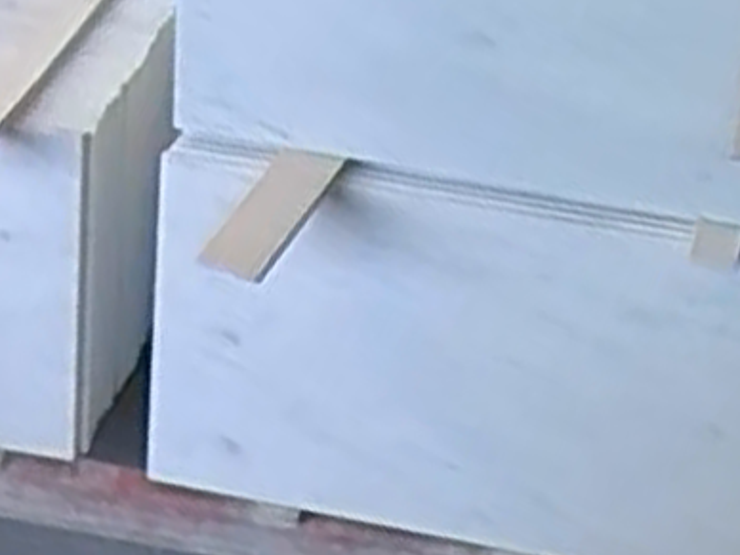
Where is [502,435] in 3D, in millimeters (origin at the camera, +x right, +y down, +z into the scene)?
(110, 131, 1222)

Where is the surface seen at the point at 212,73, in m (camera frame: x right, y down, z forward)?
(-0.121, -0.157, 1.156)

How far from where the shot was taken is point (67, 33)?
1.293 meters

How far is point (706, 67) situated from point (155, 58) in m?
0.446

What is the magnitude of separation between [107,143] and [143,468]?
28.0 cm

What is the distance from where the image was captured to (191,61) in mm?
1159

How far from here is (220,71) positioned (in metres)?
1.157

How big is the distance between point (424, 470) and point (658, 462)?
19.7 cm

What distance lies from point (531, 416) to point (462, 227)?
17.3 cm

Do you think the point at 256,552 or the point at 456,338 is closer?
the point at 456,338

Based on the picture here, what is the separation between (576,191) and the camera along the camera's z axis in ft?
3.725

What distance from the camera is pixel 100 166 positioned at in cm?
125.8

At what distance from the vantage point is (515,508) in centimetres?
123.6

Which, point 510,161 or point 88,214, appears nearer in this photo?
point 510,161

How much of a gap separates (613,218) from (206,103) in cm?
32.7

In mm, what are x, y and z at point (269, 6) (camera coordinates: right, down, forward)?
(-75, -205, 1134)

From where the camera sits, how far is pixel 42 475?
1343mm

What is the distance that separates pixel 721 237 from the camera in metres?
1.109

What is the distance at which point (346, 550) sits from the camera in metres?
1.315

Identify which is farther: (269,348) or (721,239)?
(269,348)

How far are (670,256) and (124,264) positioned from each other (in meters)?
0.468
